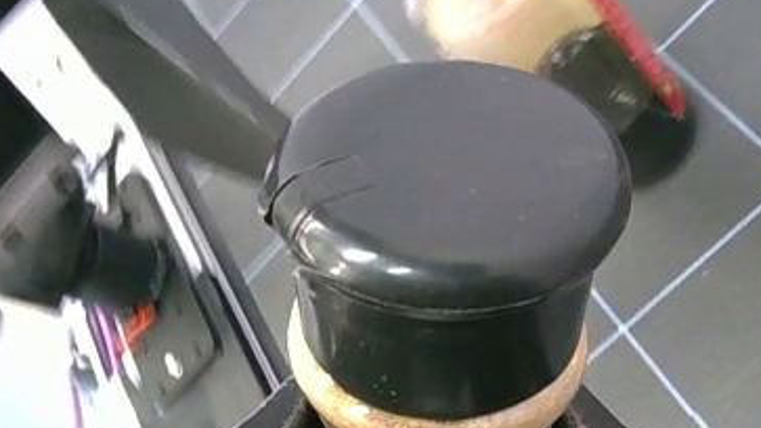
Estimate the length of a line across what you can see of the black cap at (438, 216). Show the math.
True size ~ 4.3 cm
Opposite edges: (366, 400), (498, 67)
Apparent size = sqrt((498 - 366)**2 + (400 - 67)**2) = 358 px
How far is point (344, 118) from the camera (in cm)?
9.2
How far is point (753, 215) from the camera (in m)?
0.385
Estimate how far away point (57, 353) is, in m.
0.658
